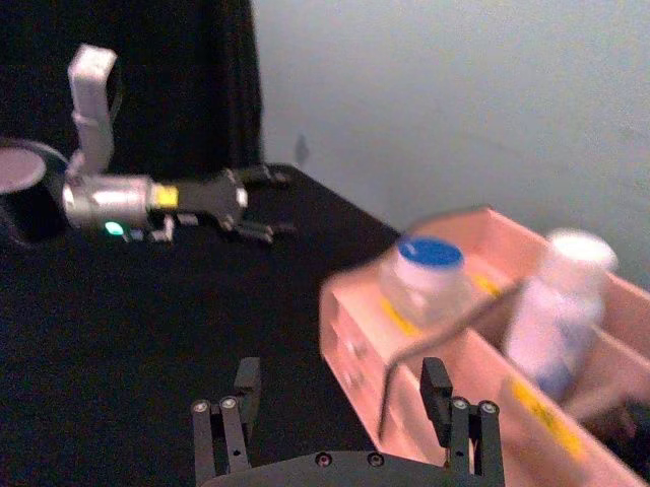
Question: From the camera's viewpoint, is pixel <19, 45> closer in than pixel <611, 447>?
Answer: Nope

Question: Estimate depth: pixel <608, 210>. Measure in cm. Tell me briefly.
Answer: I'd say 37.3 cm.

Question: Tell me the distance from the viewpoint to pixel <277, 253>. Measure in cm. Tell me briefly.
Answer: The camera is 59.2 cm from pixel <277, 253>.

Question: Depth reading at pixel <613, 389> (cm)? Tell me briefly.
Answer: Maybe 25.3 cm.

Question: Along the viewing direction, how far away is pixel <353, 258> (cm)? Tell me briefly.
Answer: Roughly 58.1 cm from the viewpoint.

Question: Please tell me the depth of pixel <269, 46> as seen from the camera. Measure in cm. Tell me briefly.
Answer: That's 89.4 cm.

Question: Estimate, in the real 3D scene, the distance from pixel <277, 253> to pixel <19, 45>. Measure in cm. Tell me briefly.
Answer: Best guess: 67.6 cm.

